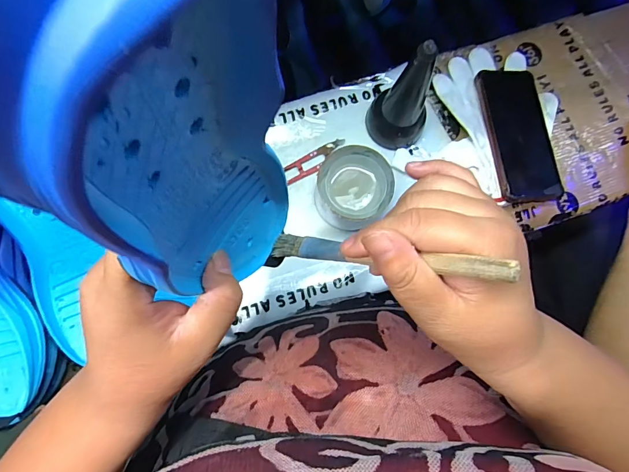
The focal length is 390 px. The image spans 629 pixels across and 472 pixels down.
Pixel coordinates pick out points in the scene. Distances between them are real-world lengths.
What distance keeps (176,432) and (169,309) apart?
13.4 centimetres

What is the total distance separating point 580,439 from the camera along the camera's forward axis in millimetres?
219

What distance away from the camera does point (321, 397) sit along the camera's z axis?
257 millimetres

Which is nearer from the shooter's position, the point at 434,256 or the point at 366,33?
the point at 434,256

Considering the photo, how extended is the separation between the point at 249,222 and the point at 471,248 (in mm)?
129

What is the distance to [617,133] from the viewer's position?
1.633 ft

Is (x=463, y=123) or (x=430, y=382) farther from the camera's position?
(x=463, y=123)

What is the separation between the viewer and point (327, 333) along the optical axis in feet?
1.005

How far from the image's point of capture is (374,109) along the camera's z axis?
1.491 ft

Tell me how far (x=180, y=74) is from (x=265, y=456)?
16.7cm

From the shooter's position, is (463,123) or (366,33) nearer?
(463,123)

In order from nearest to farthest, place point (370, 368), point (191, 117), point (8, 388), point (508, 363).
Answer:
1. point (191, 117)
2. point (508, 363)
3. point (370, 368)
4. point (8, 388)

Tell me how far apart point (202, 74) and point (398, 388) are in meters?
0.225

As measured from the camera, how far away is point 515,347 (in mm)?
199

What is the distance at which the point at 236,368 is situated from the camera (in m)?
0.304

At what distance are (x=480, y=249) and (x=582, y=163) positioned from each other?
42.2 centimetres

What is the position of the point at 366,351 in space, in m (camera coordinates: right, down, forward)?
(0.038, 0.085, 0.283)

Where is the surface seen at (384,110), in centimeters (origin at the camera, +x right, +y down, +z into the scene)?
(7.8, -14.1, 43.4)

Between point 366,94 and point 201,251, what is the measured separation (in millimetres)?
351

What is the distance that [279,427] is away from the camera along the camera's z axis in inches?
9.73

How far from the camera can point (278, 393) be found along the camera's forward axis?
265 millimetres

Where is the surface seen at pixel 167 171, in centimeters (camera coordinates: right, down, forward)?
(-4.7, -2.1, 12.5)

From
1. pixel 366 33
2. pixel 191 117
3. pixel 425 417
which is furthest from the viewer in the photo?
pixel 366 33
